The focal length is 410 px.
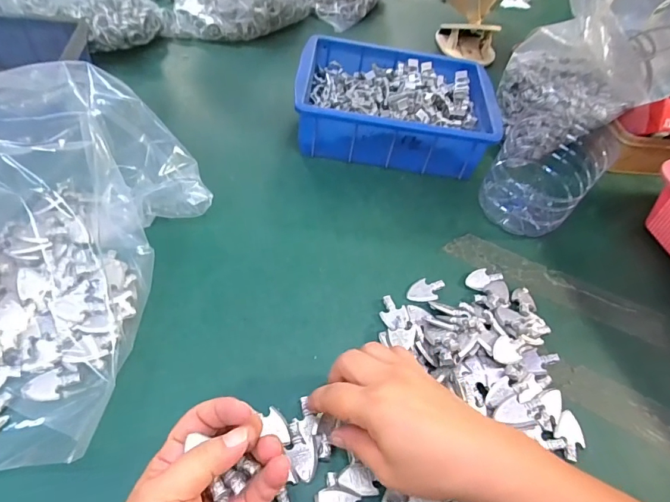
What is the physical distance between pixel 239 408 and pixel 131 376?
0.416ft

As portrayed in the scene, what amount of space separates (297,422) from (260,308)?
0.353ft

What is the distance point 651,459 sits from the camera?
0.340 m

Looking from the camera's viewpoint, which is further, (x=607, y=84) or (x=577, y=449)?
(x=607, y=84)

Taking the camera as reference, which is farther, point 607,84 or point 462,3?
point 462,3

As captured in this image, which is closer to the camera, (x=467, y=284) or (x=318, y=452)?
(x=318, y=452)

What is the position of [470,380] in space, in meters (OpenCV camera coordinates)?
(0.115, 0.110, 0.350)

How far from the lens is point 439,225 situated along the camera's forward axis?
47.4 cm

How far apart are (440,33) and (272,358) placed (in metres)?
0.677

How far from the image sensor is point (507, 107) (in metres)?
0.557

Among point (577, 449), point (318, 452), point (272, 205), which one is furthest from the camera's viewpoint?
point (272, 205)

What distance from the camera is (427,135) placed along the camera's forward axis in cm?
47.8

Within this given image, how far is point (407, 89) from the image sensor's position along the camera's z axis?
51.1cm

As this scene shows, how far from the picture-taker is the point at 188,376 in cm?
33.0

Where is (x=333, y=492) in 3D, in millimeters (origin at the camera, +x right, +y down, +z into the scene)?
(-1, 167, 285)

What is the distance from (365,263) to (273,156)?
18.5cm

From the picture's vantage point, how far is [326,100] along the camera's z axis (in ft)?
1.725

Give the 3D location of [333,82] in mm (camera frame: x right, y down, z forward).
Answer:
(-2, -223, 545)

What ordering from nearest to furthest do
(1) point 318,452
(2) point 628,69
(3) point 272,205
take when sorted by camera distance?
1. (1) point 318,452
2. (3) point 272,205
3. (2) point 628,69

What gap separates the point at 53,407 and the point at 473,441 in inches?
11.50

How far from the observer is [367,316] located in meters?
0.388

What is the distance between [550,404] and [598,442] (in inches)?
1.88

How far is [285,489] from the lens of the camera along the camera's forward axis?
0.287 meters
